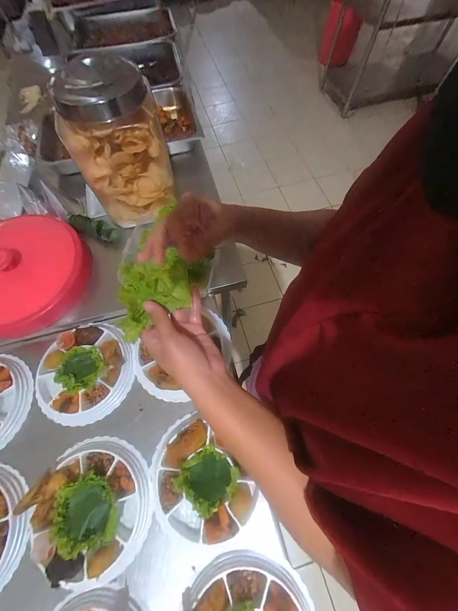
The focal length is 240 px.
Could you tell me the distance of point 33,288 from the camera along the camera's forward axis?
588mm

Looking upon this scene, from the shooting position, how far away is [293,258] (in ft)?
1.26

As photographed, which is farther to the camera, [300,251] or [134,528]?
[134,528]

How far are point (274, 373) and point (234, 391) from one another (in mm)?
73

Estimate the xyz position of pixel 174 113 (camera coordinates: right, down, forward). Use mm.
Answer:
(-206, -719, 924)

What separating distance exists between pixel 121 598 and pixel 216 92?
3030 millimetres

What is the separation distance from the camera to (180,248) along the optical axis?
252 millimetres

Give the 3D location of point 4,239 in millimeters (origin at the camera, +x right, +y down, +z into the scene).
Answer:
(-560, -166, 602)

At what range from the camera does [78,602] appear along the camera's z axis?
0.40 meters

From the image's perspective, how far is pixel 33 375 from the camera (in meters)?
0.56

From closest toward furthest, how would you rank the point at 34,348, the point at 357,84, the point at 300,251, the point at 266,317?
the point at 300,251
the point at 34,348
the point at 266,317
the point at 357,84

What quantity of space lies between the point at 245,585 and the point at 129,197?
2.678 ft

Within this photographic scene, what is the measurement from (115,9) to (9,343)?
145.3 cm

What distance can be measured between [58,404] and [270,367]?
482mm

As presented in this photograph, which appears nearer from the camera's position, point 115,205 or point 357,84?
point 115,205

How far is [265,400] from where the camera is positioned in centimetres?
33.6

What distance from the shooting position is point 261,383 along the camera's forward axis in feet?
1.11

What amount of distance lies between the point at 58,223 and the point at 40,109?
56.5cm

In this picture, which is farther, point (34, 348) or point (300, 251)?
point (34, 348)

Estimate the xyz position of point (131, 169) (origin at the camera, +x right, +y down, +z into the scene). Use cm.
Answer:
(-22.6, -31.6, 57.0)

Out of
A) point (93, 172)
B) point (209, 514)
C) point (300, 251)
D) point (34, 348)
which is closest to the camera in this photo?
point (300, 251)

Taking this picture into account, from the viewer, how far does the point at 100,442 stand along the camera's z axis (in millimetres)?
498

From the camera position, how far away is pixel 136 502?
1.482 feet
